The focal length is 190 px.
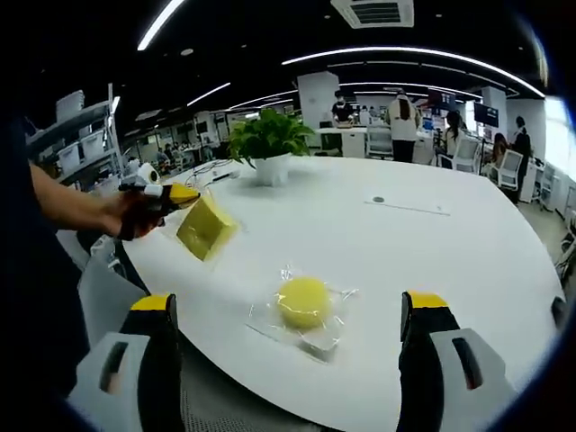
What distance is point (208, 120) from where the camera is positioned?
16.330 ft

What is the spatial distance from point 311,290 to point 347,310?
72 millimetres

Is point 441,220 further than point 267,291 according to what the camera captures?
Yes

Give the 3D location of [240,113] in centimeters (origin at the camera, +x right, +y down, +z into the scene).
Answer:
(-150.3, -304.5, 512.6)

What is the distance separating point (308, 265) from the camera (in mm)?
369

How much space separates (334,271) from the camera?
0.344 m

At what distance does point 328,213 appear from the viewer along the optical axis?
1.782 ft

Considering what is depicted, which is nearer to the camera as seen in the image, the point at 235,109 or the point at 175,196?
the point at 175,196

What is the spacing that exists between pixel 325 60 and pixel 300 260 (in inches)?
214.11

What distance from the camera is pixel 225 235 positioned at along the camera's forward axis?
0.251 metres

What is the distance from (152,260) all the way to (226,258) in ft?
0.823

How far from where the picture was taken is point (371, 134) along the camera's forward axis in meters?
2.810

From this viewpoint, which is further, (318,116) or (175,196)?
(318,116)

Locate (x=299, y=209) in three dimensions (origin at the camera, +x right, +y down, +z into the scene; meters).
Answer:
(0.030, -0.012, 0.591)

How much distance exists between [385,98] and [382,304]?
673.1 centimetres

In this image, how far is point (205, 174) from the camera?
4.206 ft

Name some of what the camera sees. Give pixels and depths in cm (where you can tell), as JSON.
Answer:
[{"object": "flat yellow square block", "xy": [206, 228], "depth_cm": 25.1}, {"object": "potted plant", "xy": [268, 144], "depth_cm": 71.2}, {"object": "clear plastic bag", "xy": [317, 335]}, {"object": "round yellow silicone block", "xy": [303, 301], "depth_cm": 25.0}]

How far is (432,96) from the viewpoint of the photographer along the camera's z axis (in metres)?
1.961
